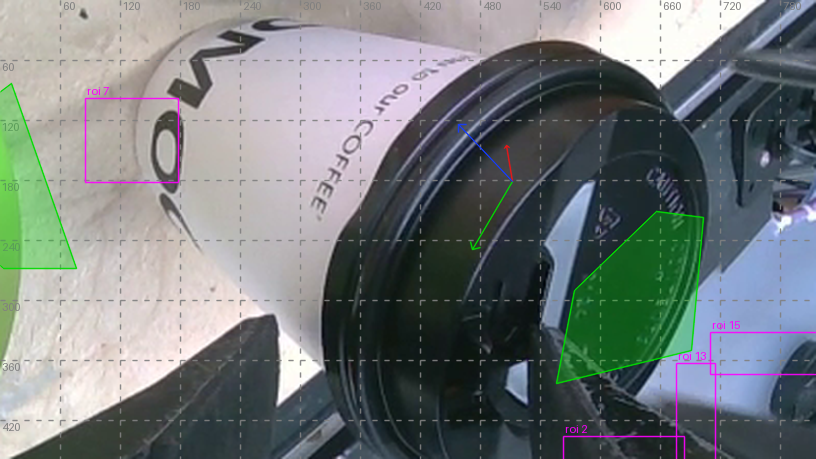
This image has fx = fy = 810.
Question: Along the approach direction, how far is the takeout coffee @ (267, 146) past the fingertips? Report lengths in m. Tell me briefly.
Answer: I'd say 0.032 metres.

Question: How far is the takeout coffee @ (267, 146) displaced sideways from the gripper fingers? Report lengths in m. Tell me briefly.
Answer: For the takeout coffee @ (267, 146): 0.026 metres left.

